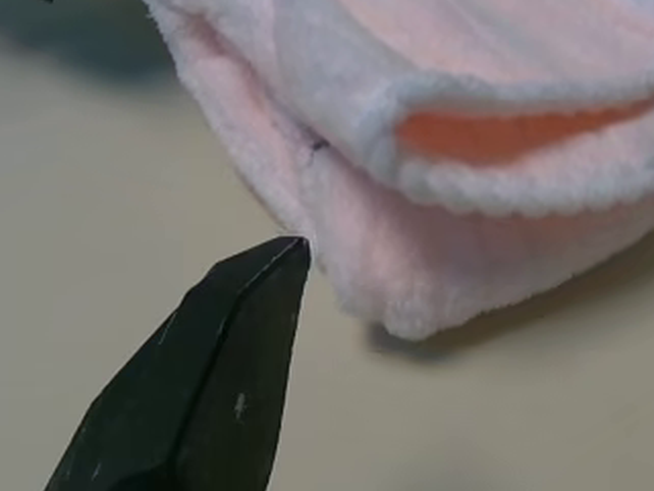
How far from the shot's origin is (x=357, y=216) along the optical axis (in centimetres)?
22.1

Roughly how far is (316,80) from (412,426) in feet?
0.31

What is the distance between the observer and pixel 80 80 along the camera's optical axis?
13.29 inches

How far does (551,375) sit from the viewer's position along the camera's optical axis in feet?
0.72

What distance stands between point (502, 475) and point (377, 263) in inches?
2.47

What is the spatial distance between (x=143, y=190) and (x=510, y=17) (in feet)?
0.45

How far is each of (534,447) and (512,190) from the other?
0.216 feet

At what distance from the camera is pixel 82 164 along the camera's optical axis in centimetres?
30.1

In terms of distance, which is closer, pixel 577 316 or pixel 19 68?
pixel 577 316

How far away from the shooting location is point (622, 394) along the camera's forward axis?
0.21m

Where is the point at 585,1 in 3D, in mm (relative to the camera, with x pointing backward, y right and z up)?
(-247, 83, 79)

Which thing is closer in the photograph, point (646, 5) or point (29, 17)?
point (646, 5)

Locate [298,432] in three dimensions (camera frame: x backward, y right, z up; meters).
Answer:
(-0.216, -0.007, -0.049)

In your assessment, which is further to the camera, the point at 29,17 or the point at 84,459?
the point at 29,17

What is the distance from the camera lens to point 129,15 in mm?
370

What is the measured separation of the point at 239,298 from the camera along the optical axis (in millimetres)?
111

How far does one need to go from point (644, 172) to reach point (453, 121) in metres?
0.06

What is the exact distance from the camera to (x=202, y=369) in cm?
10.0

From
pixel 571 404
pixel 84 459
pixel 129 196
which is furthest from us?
pixel 129 196

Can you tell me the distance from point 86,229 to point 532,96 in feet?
0.51

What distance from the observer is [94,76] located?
338 mm

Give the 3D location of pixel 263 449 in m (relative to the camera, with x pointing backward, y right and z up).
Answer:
(-0.115, -0.008, -0.028)

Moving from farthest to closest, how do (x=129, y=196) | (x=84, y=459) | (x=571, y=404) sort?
(x=129, y=196) → (x=571, y=404) → (x=84, y=459)
